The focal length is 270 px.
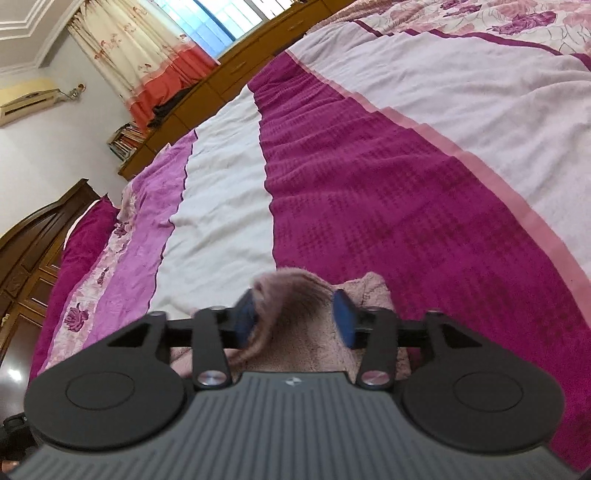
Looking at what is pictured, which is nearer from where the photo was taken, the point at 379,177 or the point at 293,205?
the point at 379,177

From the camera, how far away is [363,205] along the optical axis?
214 millimetres

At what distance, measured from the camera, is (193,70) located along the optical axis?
191.1cm

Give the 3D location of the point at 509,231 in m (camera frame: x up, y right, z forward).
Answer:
(0.000, 0.119, 0.119)

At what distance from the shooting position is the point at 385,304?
144mm

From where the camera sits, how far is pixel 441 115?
21.2cm

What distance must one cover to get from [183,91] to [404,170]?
2.289 metres

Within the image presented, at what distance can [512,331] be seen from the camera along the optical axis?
92mm

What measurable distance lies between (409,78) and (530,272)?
301 mm

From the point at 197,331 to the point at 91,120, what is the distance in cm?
305.5

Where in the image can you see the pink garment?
(295, 332)

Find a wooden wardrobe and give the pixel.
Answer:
(32,251)

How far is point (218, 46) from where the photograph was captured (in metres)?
2.108

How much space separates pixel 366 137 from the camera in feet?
0.955

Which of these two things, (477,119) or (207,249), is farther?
(207,249)

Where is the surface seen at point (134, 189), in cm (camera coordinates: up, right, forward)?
(18.9, -71.7, 107.8)

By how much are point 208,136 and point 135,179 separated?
54.3 centimetres

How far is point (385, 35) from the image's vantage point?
1.642 feet
